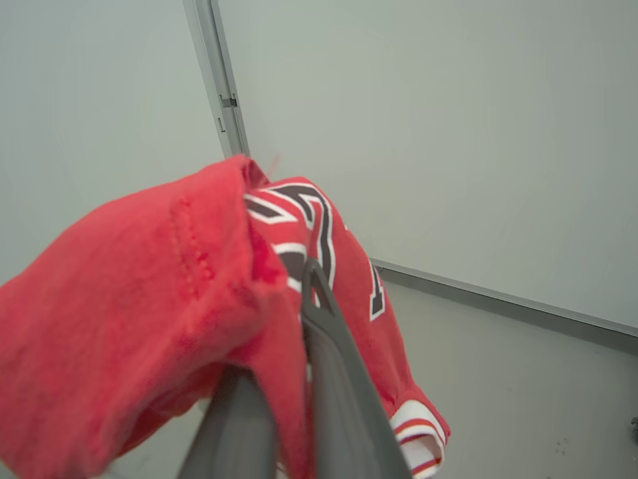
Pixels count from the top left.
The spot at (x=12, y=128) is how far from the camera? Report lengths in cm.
Around 46.7 cm.

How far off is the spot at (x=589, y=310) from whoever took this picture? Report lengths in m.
I'd estimate 0.656 m.

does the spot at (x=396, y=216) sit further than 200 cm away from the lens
No.

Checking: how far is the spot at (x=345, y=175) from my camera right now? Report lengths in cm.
Depth: 80.6 cm.

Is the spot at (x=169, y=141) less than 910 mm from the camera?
Yes.

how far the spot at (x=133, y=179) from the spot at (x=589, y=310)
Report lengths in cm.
Best guess: 94.0 cm.

